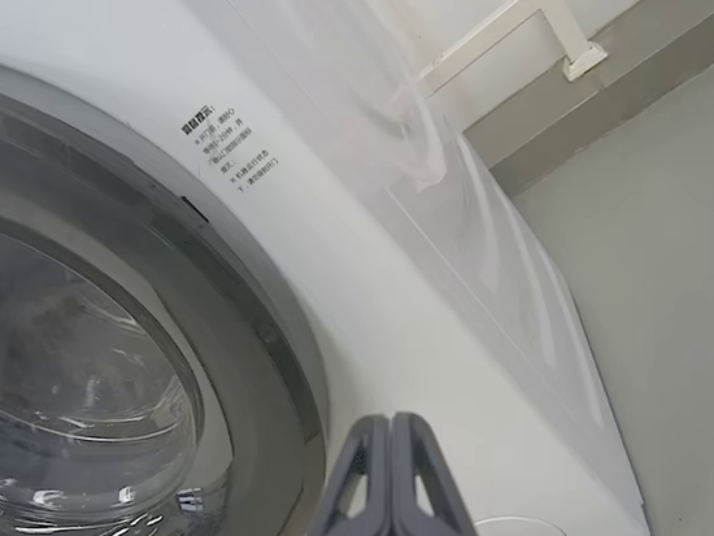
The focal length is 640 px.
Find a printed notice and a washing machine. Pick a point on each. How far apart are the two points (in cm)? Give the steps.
Printed notice: pixel (222, 138), depth ≈ 31.1 cm
Washing machine: pixel (33, 218), depth ≈ 31.2 cm
Offset across the image ≈ 10.1 cm
Depth offset = 31.2 − 31.1 = 0.1 cm
Straight-line distance = √(offset across the image² + depth offset²) = √(10.1² + 0.1²) = 10.1 cm
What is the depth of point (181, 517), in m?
0.464
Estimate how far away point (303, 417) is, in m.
0.374
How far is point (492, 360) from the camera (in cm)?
39.4
